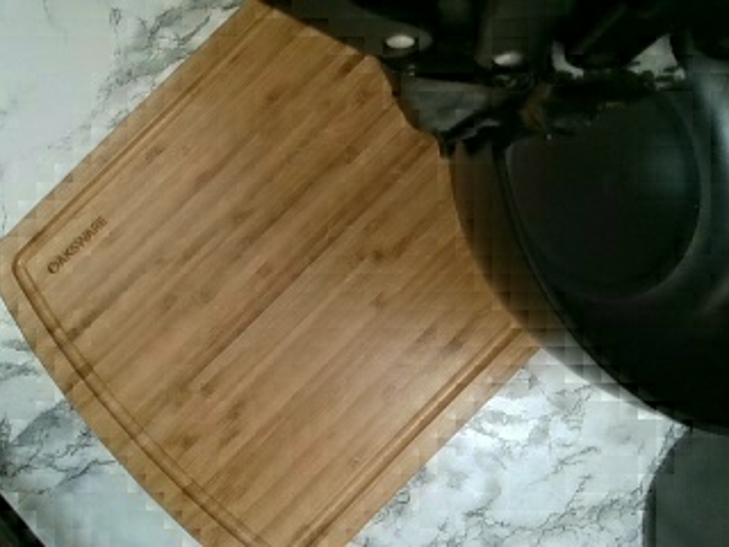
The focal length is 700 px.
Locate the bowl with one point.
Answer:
[670, 215]

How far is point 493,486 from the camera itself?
43.7 cm

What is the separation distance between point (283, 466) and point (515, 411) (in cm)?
14.8

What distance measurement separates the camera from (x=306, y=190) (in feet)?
1.490

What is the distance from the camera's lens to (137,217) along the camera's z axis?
460mm

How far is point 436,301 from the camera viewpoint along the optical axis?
17.31 inches

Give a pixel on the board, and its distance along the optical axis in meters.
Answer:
[254,283], 0.448 meters

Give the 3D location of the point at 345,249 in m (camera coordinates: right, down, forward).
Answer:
(-0.012, -0.015, 0.447)

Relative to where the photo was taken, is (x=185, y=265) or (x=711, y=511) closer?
(x=711, y=511)

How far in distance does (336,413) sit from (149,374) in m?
0.122

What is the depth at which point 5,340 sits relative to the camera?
0.475 meters

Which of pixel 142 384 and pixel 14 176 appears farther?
pixel 14 176

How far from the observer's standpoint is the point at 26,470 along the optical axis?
0.463 metres

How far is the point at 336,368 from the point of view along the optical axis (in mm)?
437

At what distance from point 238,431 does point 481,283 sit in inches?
6.98

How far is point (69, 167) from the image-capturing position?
488 mm

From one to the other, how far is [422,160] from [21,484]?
0.338 m

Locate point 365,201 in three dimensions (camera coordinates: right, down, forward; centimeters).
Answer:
(0.1, -4.6, 45.0)

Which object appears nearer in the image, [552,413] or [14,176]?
[552,413]
